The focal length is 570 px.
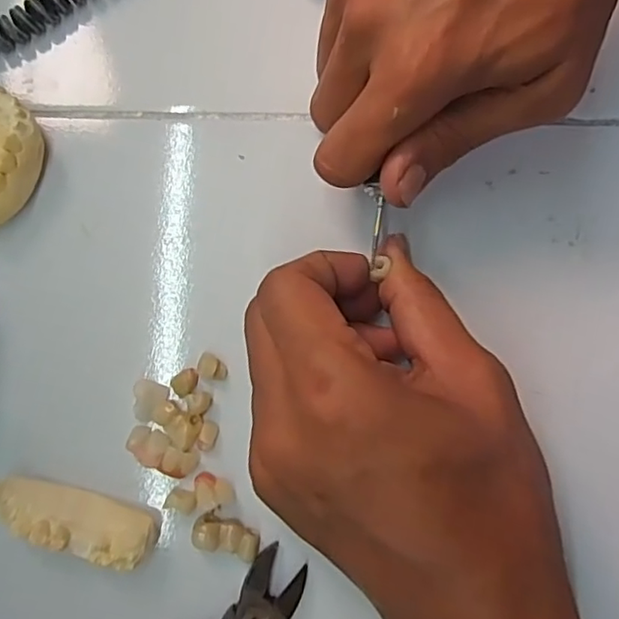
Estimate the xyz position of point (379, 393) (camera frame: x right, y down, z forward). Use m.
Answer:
(0.019, 0.023, 0.177)

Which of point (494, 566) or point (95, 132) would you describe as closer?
point (494, 566)

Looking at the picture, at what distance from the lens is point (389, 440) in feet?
0.575

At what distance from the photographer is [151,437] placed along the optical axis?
0.238m

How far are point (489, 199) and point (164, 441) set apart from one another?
0.177 metres

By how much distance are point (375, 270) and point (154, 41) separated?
166mm

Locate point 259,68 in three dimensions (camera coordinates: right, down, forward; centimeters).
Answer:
(-2.6, -12.6, 28.7)

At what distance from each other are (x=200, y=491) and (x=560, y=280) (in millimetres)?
177

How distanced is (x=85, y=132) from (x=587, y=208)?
228 mm

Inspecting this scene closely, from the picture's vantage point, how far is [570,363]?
266 mm

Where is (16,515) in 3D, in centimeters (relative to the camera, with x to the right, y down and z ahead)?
(-11.5, 8.0, 22.0)

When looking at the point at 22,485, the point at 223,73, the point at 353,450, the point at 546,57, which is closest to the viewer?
the point at 353,450

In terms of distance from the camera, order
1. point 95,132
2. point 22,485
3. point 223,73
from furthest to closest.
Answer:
point 223,73
point 95,132
point 22,485

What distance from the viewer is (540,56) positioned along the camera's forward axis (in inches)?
7.76

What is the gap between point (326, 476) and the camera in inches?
7.10

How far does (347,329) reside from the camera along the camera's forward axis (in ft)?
0.620

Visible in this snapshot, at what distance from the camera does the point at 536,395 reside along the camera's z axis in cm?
26.0

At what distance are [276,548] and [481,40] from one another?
0.202 metres

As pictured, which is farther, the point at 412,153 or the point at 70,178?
the point at 70,178

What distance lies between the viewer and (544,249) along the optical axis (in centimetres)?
26.9

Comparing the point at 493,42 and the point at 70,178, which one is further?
the point at 70,178

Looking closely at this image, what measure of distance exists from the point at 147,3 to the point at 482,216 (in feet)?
0.631

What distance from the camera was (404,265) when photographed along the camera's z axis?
233 millimetres
